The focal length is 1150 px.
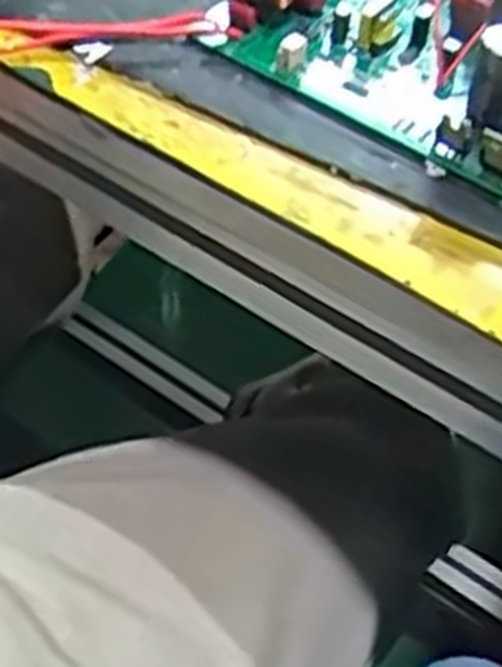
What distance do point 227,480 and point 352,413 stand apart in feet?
1.400

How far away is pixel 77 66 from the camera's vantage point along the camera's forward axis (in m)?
0.383

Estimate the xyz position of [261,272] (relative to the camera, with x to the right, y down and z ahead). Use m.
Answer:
(0.004, -0.020, 0.379)

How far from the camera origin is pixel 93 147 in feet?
1.273

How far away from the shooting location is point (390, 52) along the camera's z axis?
382 mm

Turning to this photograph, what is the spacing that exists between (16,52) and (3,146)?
0.183 feet

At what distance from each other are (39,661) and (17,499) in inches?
3.94

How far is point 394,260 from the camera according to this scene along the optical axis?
331 mm

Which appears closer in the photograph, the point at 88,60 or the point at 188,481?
the point at 88,60

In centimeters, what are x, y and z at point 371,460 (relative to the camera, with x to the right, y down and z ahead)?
(9.6, 10.0, 92.6)

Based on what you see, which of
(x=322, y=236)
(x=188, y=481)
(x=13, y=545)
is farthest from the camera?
(x=188, y=481)

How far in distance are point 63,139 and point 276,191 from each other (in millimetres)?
92

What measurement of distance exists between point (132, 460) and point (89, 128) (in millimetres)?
174

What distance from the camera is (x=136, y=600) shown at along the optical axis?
42.6 cm

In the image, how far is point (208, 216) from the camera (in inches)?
14.61

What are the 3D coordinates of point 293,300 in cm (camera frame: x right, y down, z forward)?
(1.4, -1.1, 37.9)

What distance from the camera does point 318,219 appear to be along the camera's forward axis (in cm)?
34.4

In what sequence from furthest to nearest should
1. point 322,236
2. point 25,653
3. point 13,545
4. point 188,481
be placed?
point 188,481
point 13,545
point 25,653
point 322,236

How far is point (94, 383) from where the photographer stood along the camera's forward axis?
4.068 ft

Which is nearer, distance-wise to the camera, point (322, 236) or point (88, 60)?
point (322, 236)

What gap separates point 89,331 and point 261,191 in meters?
0.768

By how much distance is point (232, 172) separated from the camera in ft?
1.164
